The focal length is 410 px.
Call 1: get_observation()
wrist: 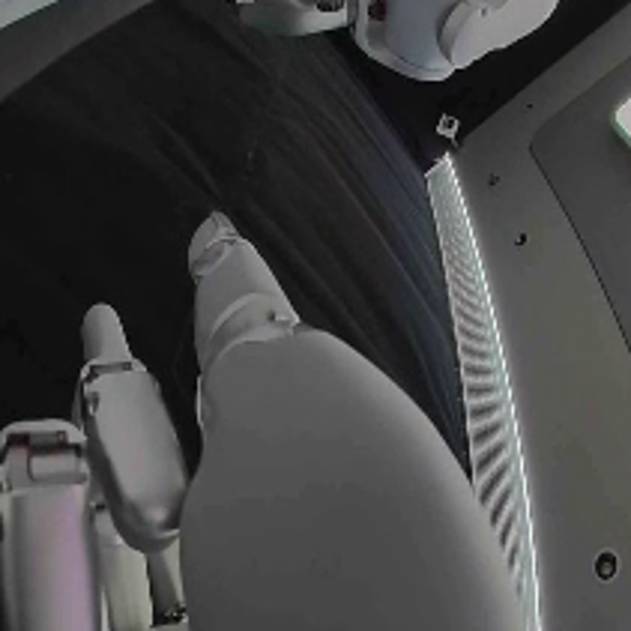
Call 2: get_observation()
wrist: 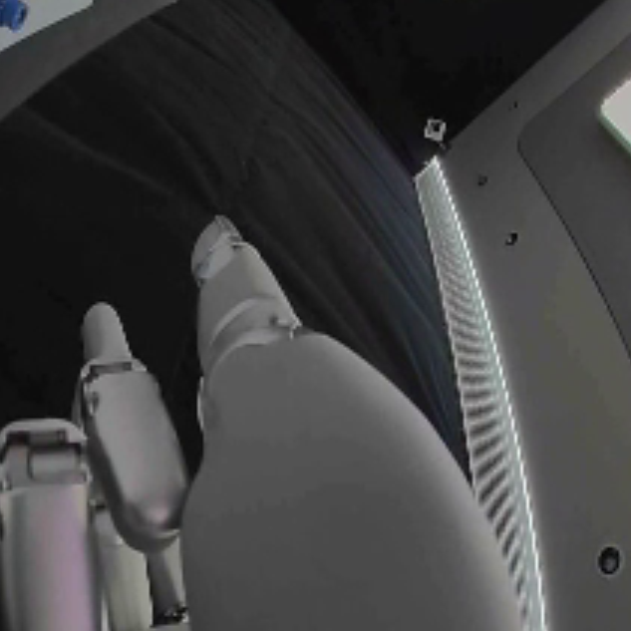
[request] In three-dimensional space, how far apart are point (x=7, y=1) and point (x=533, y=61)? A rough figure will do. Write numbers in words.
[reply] three hundred eighty-eight centimetres
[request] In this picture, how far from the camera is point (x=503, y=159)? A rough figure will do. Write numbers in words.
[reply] two hundred seventy-six centimetres
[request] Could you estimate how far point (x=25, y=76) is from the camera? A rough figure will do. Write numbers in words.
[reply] twenty-seven centimetres
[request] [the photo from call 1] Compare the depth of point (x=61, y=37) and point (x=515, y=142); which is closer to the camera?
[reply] point (x=61, y=37)
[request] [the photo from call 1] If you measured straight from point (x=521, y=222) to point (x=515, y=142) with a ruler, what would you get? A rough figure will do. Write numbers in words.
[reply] seventy-seven centimetres
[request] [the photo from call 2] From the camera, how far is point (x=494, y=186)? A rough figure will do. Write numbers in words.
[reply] two hundred sixty-nine centimetres
